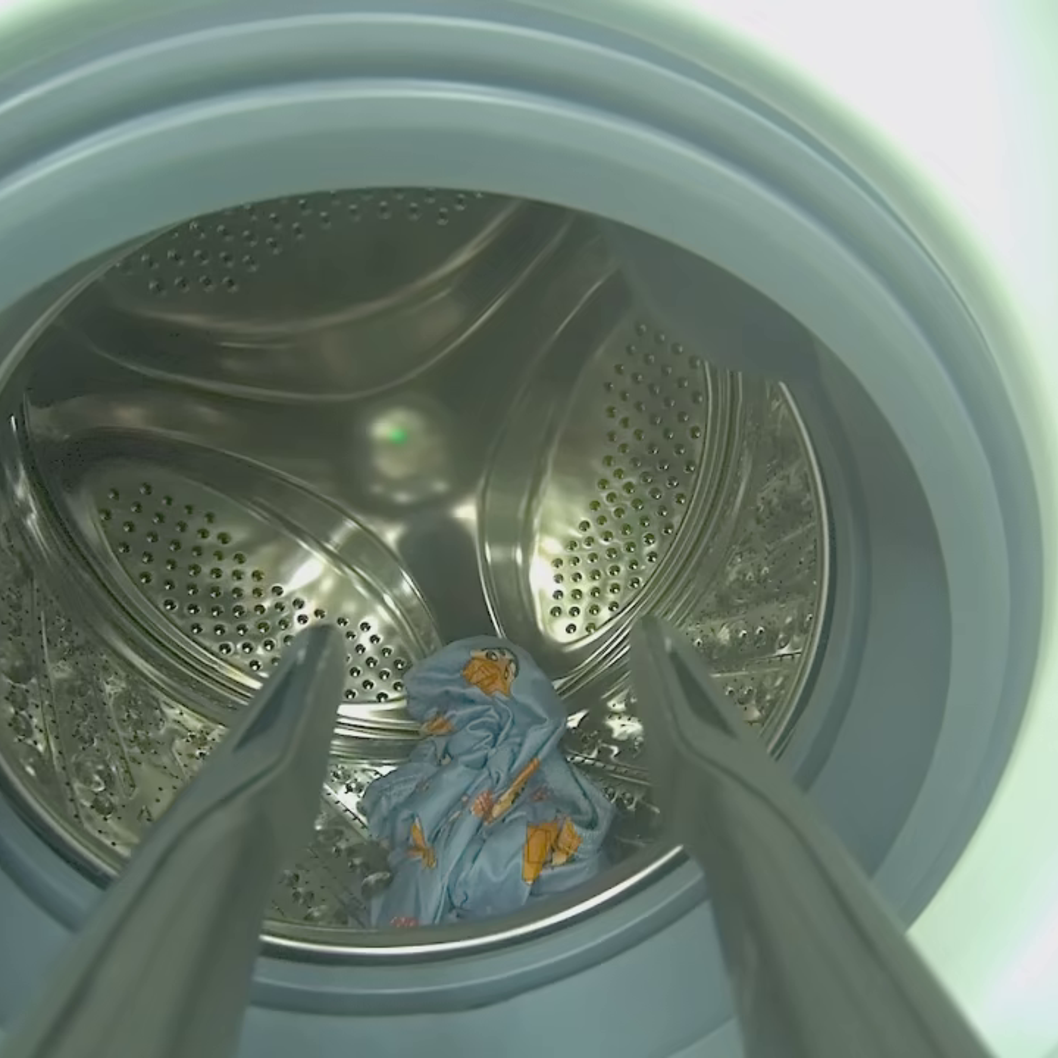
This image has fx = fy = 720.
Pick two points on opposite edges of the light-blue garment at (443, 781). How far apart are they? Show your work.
Real span ~ 13.3 cm
Endpoints: (367, 789), (574, 770)
Span in the image = sqrt((574 - 367)**2 + (789 - 770)**2) = 208 px
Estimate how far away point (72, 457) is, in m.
0.444
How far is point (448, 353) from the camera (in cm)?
45.9
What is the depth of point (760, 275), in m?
0.138
